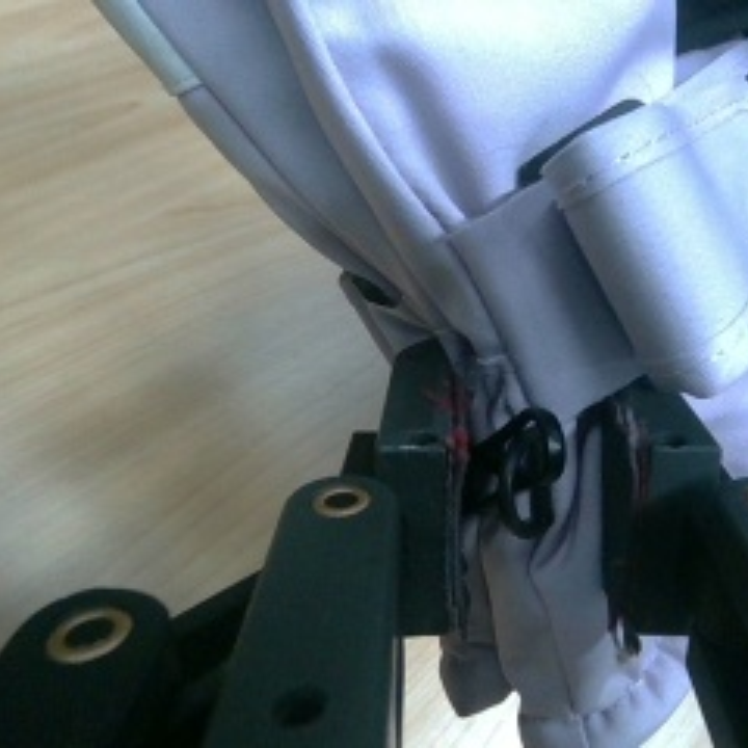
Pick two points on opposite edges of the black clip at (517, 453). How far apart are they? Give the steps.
True size ≈ 1.6 cm
Opposite edges: (504, 524), (526, 408)
Apparent size = √((526 − 504)² + (524 − 408)²) = 118 px
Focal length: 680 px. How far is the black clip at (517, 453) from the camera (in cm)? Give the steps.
Distance = focal length × true size ÷ apparent size = 680 × 1.6 ÷ 118 = 9.2 cm
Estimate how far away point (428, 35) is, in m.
0.07
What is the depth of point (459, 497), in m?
0.09
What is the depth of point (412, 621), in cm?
8.1
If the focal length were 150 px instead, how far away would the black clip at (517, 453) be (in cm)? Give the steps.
Distance = focal length × true size ÷ apparent size = 150 × 1.6 ÷ 118 = 2.0 cm
